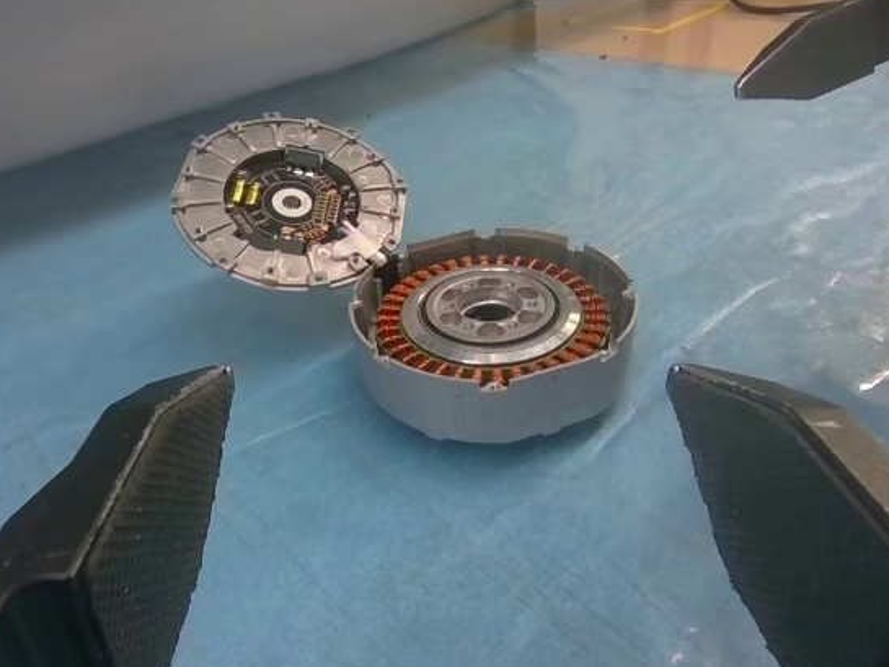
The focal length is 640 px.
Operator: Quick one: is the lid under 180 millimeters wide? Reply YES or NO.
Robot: YES
